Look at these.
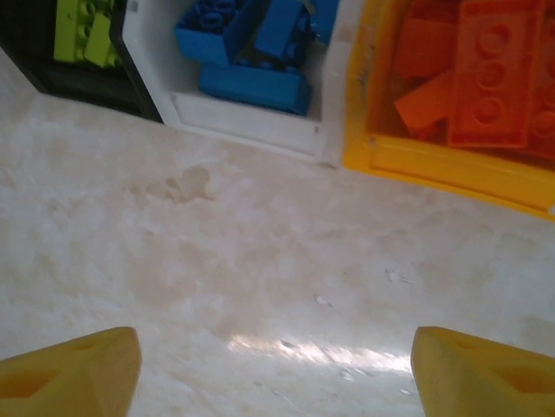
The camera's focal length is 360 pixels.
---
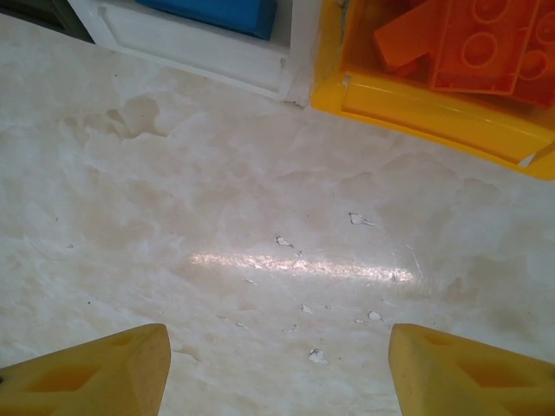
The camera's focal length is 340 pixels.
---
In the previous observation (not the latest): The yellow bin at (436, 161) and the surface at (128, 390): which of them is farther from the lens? The yellow bin at (436, 161) is further.
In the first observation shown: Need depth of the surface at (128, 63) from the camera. It's roughly 7.9 inches from the lens.
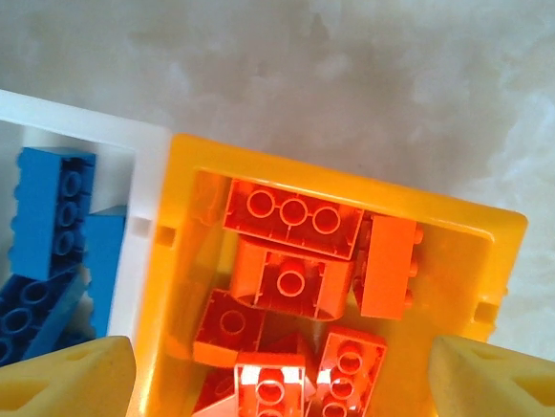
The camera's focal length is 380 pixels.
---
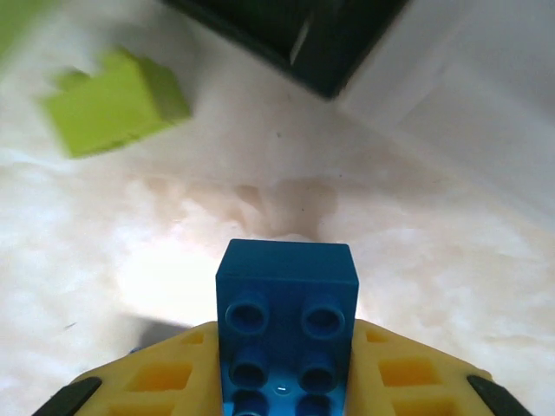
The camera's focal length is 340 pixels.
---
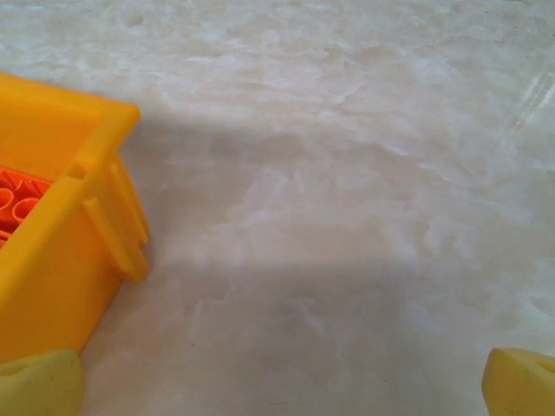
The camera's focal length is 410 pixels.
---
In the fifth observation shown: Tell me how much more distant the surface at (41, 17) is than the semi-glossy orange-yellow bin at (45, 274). By about 7.9 inches.
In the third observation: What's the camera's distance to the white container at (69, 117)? About 4.9 inches from the camera.
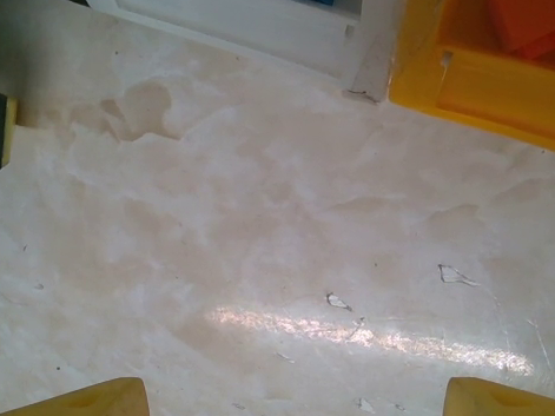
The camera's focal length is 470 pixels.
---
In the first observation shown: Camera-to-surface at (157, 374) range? The surface at (157, 374) sits about 11.8 inches away.
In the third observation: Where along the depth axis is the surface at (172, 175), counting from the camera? 4.9 inches, roughly.
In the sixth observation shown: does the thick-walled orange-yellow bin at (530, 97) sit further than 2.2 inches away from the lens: Yes.
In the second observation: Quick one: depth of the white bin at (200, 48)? That's 6.4 inches.
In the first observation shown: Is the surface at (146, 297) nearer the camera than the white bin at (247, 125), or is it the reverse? That would be the white bin at (247, 125).
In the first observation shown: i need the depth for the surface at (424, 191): It's roughly 8.5 inches from the lens.
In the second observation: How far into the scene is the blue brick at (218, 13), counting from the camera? Roughly 6.3 inches from the viewpoint.
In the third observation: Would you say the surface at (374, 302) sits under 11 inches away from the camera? Yes.
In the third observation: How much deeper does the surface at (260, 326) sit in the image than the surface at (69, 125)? The surface at (260, 326) sits 2.6 inches further back.
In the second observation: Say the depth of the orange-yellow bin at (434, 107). It's 5.8 inches away.
